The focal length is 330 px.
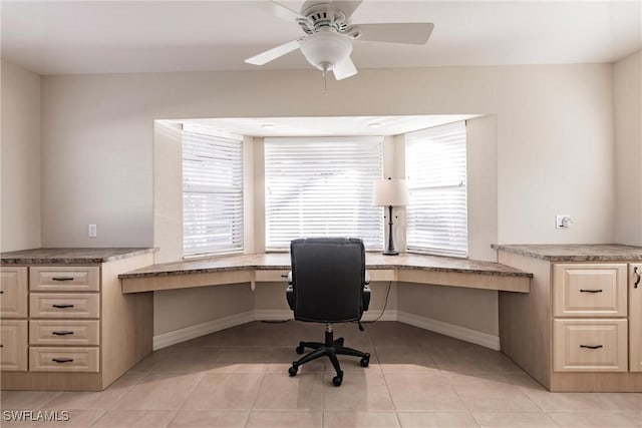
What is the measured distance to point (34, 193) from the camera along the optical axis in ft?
9.50

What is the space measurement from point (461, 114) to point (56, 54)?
337cm

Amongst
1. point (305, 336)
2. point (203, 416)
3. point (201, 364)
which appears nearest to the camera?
point (203, 416)

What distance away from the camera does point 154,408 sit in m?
2.07

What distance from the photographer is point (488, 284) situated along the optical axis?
2486mm

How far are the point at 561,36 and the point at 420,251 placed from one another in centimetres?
208

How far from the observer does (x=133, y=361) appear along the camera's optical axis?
264cm

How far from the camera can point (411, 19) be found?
2.14m

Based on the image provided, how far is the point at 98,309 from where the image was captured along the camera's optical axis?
2277mm

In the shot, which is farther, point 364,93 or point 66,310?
point 364,93

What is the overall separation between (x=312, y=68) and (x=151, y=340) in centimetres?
281

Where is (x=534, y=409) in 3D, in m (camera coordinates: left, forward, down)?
(-1.32, 2.03, 1.21)

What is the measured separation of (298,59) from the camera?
108 inches

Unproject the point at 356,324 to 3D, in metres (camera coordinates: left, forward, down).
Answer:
(-0.38, 3.47, 1.17)

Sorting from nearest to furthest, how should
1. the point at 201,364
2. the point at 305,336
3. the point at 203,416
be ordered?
the point at 203,416 < the point at 201,364 < the point at 305,336

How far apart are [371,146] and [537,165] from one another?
1.54 m

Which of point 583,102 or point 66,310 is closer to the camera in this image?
point 66,310

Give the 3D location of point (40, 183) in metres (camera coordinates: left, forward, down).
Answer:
(2.52, 2.94, -0.27)

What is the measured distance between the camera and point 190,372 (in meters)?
2.52

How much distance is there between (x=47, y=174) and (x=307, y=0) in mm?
2837

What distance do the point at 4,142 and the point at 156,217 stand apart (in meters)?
1.31

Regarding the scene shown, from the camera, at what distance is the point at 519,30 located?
7.54 feet
